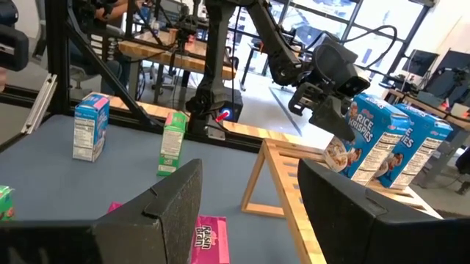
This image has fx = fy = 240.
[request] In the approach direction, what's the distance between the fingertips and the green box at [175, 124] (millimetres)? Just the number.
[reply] 361
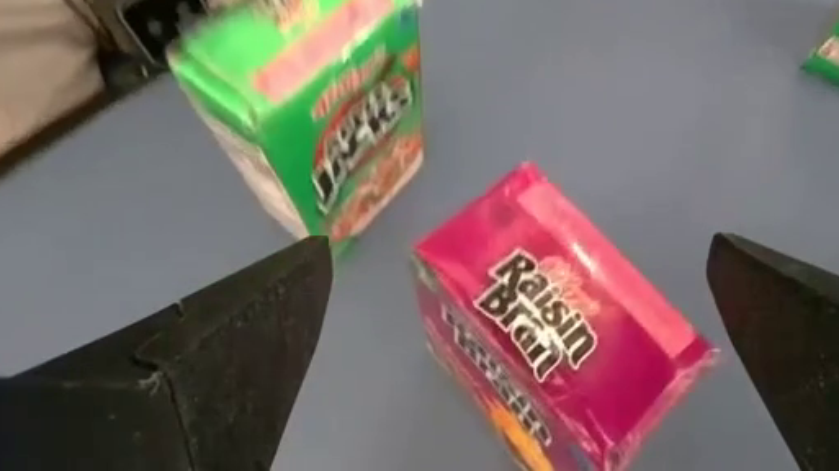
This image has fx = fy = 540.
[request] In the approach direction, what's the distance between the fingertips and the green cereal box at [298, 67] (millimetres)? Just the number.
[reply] 70
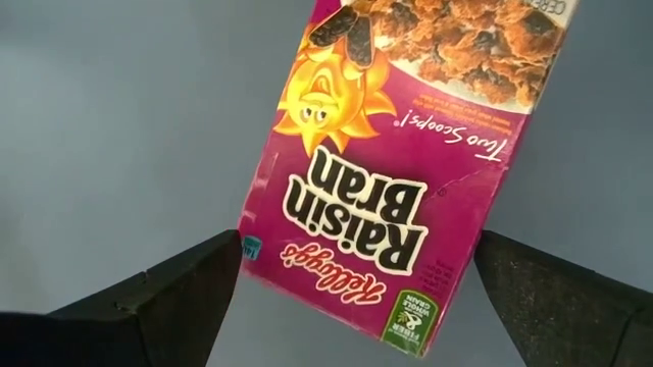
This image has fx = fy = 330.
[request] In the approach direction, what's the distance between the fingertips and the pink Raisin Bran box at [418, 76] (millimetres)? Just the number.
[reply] 9
